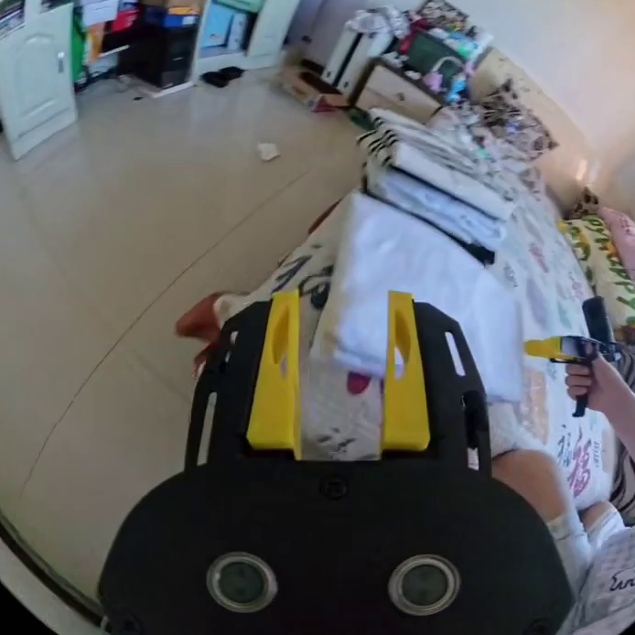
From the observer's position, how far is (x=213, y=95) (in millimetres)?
1297

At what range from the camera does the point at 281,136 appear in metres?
1.316

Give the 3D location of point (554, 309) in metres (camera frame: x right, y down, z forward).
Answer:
(0.878, 0.001, 0.699)

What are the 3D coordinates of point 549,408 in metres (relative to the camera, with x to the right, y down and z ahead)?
(0.634, 0.282, 0.513)

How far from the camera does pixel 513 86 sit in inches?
40.24

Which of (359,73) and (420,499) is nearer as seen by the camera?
(420,499)

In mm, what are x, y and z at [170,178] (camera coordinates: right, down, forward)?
(-714, -625, 994)

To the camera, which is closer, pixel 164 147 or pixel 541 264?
pixel 541 264

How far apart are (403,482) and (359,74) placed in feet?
7.409

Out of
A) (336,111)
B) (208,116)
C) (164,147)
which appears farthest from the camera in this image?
(336,111)

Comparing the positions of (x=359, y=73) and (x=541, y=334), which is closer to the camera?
(x=541, y=334)

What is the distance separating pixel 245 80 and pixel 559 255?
99.90 inches

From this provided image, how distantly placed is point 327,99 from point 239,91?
671 millimetres

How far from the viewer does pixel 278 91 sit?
5.020ft

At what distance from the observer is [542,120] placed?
1135 mm

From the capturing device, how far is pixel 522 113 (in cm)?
107.9

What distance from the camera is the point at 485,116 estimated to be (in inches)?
48.53

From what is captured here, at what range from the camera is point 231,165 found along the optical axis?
3.703ft

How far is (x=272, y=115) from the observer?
1377 millimetres

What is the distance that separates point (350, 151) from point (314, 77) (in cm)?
88.6

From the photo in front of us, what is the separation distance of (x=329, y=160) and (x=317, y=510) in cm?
163.9

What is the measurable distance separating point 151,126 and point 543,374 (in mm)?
2129

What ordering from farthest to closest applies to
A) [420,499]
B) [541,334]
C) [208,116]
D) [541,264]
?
[208,116] → [541,264] → [541,334] → [420,499]
